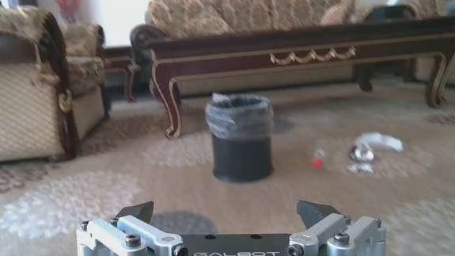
Is the width of the black trash bin above 37 cm? (yes/no)
=> no
